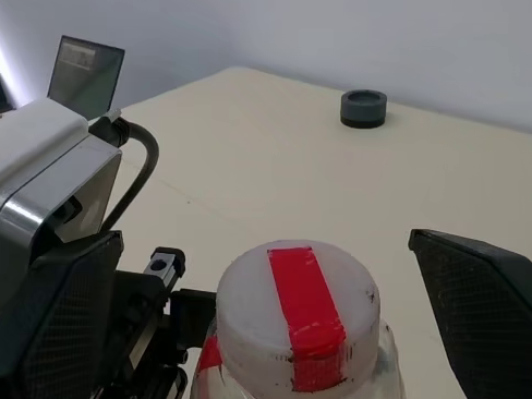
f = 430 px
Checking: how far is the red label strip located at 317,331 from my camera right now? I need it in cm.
8.0 centimetres
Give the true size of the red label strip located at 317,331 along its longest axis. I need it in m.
0.029 metres
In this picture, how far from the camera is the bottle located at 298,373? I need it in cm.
8.1 centimetres
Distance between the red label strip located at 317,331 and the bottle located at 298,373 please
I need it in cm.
0.9 centimetres
